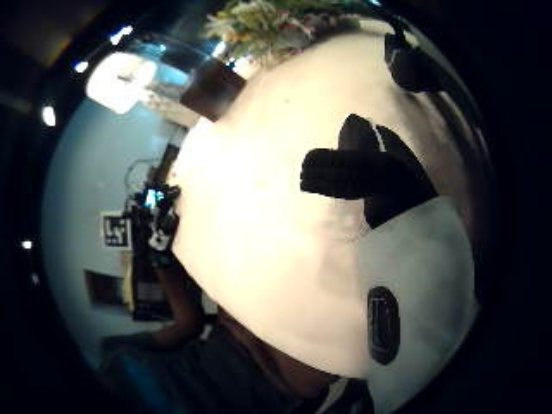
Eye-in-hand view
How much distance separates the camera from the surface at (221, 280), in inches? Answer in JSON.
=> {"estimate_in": 4.6}
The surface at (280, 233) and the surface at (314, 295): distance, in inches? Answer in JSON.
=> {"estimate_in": 1.6}
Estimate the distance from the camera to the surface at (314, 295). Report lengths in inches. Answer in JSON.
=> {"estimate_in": 2.4}
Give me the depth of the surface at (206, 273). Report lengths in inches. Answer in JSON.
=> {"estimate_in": 5.5}
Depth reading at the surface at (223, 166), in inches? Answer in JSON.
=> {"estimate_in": 5.8}
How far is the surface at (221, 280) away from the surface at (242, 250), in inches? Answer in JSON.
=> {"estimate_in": 1.8}
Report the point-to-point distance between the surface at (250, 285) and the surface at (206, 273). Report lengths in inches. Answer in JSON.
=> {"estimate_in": 3.0}
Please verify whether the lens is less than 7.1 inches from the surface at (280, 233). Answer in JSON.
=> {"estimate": true}
